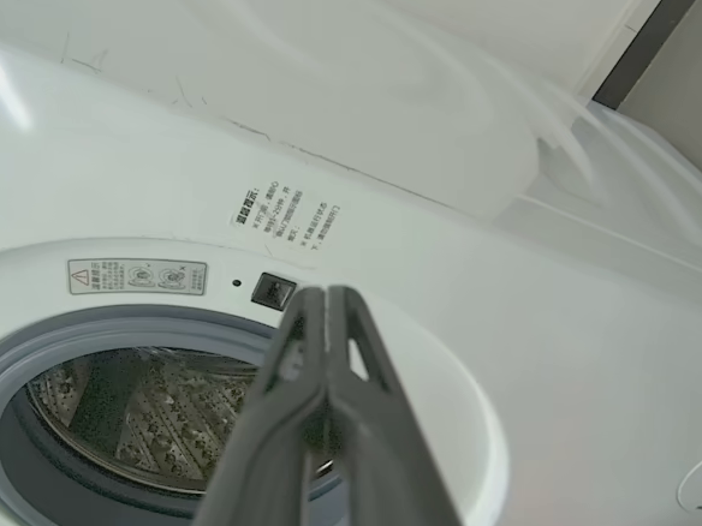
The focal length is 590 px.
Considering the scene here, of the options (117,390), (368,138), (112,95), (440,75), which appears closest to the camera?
(112,95)

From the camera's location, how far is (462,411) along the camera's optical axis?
0.424m

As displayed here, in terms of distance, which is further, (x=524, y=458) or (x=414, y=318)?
(x=524, y=458)

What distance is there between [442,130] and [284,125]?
0.484ft

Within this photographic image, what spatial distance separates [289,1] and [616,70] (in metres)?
0.577

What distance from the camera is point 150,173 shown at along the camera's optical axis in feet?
0.934

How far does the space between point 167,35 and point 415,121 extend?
0.165 meters

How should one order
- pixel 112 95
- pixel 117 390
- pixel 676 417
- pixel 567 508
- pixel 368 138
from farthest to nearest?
pixel 117 390 → pixel 567 508 → pixel 676 417 → pixel 368 138 → pixel 112 95

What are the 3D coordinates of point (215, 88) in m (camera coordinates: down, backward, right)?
(-0.089, -0.297, -0.068)

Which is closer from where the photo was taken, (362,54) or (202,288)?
(202,288)

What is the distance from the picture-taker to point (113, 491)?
1.888 ft

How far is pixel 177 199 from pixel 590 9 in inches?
29.76

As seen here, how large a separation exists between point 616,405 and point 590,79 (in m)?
0.637

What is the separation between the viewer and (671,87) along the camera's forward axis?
2.702 ft

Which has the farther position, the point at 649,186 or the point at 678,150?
the point at 678,150

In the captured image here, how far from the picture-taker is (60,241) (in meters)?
0.326

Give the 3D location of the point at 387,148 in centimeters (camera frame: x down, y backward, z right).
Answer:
(-6.5, -33.4, 2.0)

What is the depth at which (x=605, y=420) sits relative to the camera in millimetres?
409

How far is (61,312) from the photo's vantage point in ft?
1.177

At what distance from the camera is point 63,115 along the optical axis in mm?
266

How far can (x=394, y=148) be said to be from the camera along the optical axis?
1.114ft

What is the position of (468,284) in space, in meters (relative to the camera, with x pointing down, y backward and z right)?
(0.011, -0.333, 0.064)

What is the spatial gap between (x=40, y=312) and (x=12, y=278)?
0.098 feet
